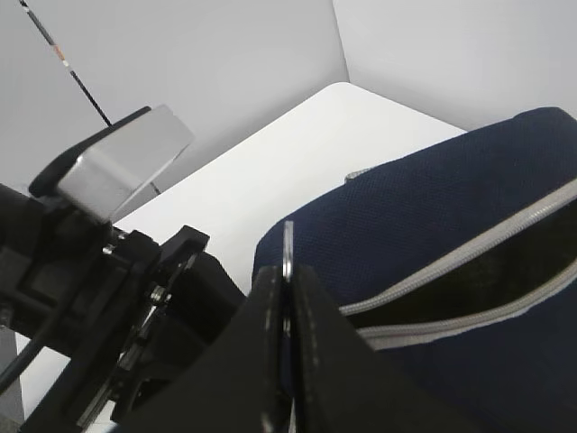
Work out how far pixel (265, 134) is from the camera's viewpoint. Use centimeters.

Around 73.2 centimeters

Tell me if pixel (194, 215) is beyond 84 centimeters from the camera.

No

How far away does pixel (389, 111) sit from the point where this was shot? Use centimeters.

Around 66.1 centimeters

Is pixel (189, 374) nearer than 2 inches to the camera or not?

No

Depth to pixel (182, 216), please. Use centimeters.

Around 65.0 centimeters

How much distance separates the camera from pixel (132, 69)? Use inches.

Around 24.5 inches

